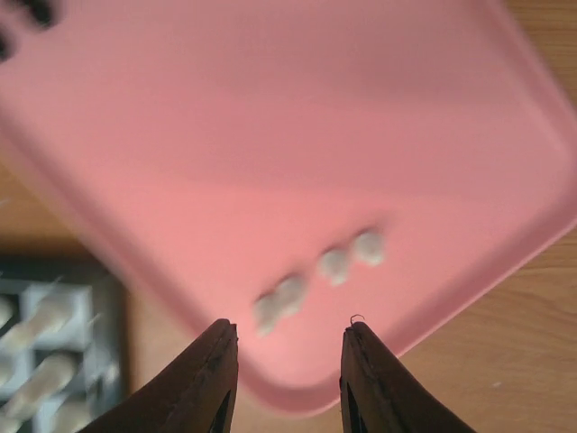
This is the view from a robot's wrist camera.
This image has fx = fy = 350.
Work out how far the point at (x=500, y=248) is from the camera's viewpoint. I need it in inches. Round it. about 7 inches
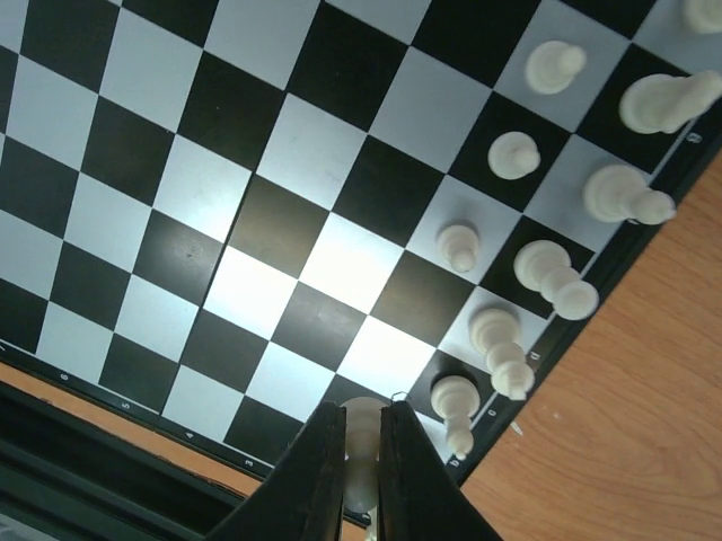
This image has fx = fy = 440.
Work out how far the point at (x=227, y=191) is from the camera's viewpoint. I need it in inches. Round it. about 7 inches
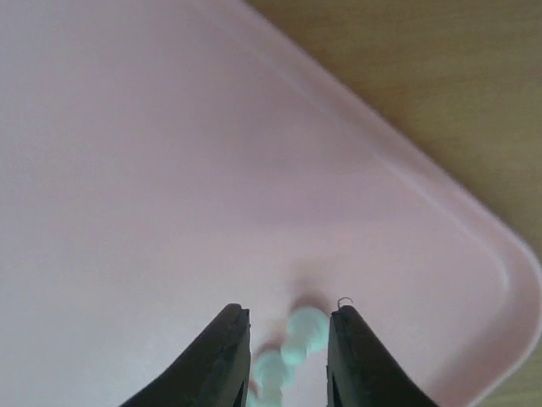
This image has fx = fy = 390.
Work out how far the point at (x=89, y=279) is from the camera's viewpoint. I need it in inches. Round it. about 6 inches
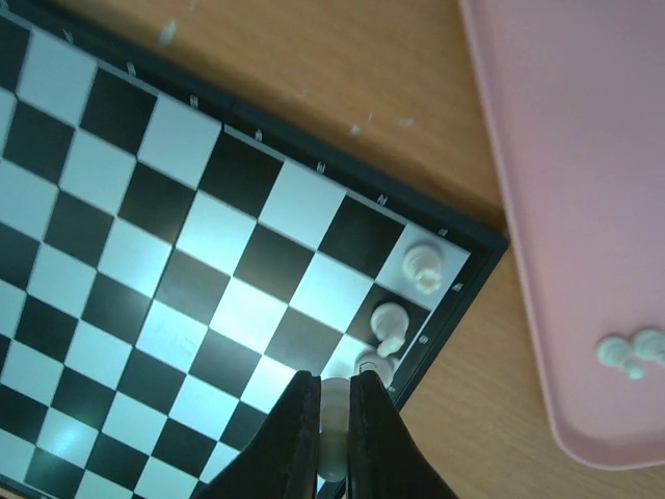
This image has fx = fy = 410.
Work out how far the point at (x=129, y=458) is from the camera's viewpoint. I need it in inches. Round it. about 9 inches
